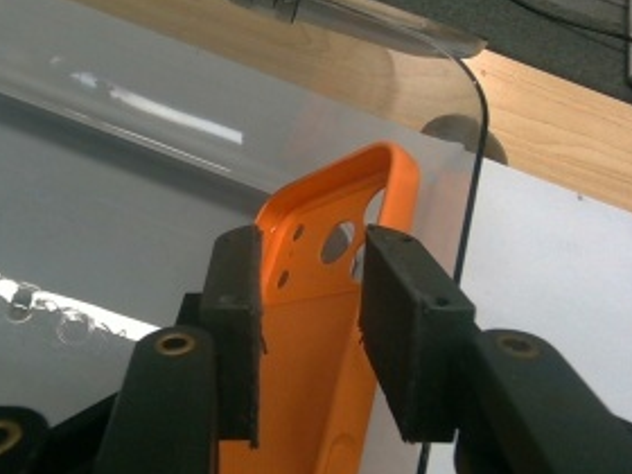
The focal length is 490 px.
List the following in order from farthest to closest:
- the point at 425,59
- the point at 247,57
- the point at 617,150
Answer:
the point at 617,150, the point at 247,57, the point at 425,59

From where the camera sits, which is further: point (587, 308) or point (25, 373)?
point (587, 308)

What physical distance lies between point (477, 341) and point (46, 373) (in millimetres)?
151

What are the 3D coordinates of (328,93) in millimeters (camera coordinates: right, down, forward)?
(6, -71, 244)

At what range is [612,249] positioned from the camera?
24.5 cm

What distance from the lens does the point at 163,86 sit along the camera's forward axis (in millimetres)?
223

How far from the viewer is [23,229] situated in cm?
18.1

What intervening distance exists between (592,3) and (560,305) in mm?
1582

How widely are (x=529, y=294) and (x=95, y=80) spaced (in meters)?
0.216

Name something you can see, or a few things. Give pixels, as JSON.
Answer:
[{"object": "orange phone case", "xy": [332, 301]}]

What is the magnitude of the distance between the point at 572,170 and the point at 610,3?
5.017 ft

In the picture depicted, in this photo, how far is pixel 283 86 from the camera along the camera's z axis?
9.40 inches

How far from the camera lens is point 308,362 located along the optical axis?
0.133 metres

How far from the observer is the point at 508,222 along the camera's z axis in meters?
0.237

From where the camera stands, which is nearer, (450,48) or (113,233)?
(450,48)

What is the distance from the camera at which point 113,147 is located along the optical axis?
204 mm

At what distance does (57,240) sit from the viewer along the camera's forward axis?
0.182m

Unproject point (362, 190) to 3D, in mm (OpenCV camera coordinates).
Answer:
(15, -15, 165)
